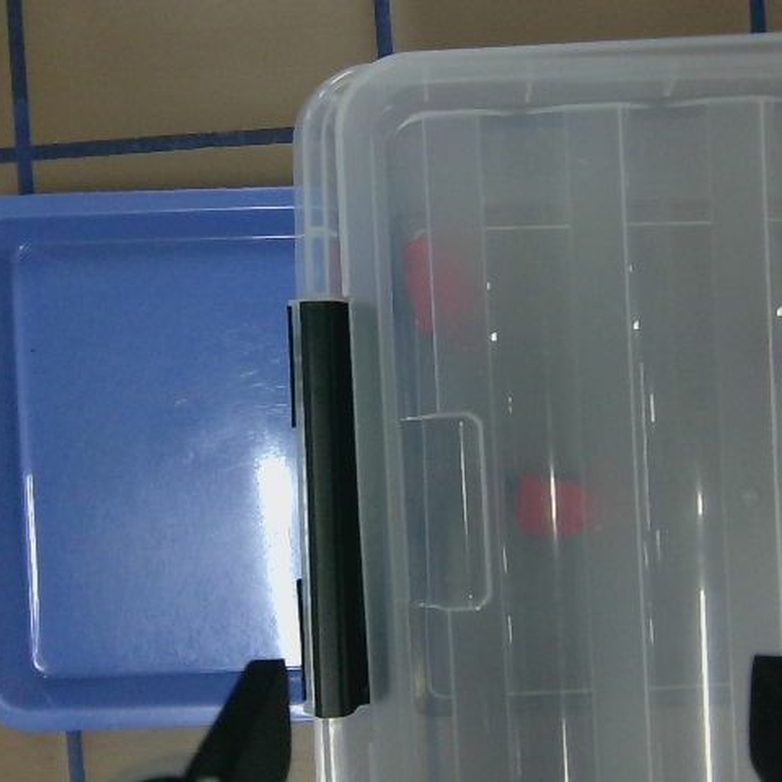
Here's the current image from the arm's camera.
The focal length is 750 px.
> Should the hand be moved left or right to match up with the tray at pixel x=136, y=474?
left
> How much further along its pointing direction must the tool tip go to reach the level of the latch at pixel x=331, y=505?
157 mm
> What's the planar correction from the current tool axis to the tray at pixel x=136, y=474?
left by 225 mm, then down by 29 mm
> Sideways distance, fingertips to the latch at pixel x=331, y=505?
left by 69 mm
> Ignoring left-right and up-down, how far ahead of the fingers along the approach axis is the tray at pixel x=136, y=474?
325 mm
